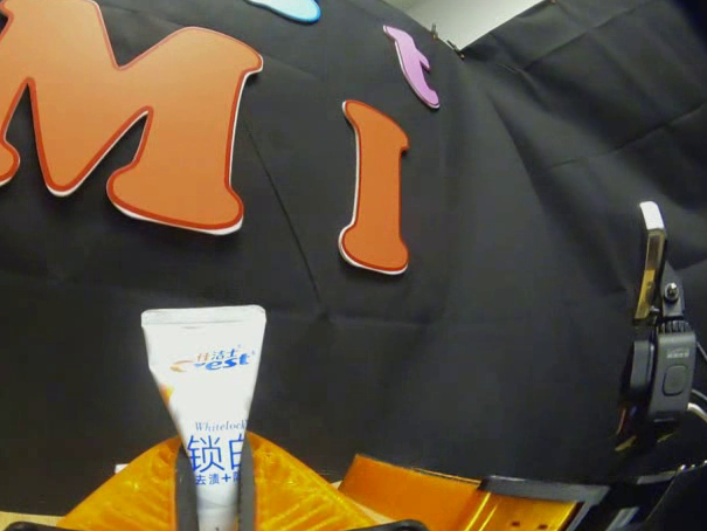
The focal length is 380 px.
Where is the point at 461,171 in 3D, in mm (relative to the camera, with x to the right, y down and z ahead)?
(269, -242, 844)

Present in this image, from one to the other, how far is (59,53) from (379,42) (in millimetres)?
697

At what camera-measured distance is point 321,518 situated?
79 mm

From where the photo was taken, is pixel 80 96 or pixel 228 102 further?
pixel 228 102

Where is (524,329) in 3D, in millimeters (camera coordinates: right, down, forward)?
(455, 172, 887)

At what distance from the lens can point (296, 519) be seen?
3.07 inches

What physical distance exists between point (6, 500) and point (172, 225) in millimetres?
412

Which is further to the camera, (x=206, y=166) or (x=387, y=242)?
(x=387, y=242)

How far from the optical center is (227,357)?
11.1cm

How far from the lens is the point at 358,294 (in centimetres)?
55.7

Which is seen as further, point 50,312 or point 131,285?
point 131,285

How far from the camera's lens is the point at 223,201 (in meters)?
0.400

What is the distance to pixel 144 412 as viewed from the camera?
32.1cm

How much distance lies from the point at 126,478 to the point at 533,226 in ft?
3.825

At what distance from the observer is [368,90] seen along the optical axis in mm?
649

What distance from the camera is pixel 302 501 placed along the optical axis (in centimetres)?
8.7

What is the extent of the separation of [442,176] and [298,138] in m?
0.390
